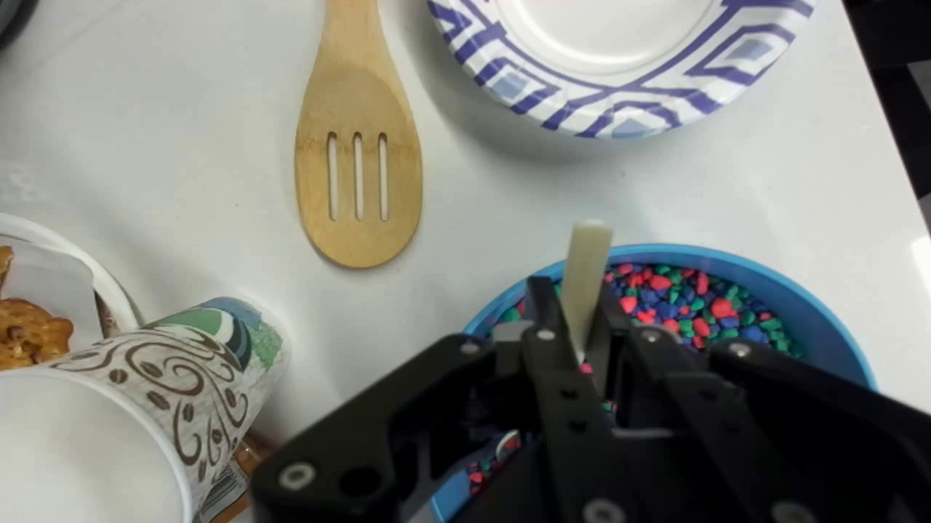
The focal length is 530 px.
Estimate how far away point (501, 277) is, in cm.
26.1
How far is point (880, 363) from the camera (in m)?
0.258
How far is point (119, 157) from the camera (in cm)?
26.3
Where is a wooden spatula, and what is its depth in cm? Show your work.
Location: (357, 117)
Opposite edges: (297, 134), (416, 134)
Size in pixels = 416 − 297 = 119 px
True size ≈ 5.5 cm
Depth = focal length × true size ÷ size in pixels = 530 × 5.5 ÷ 119 = 24.5 cm
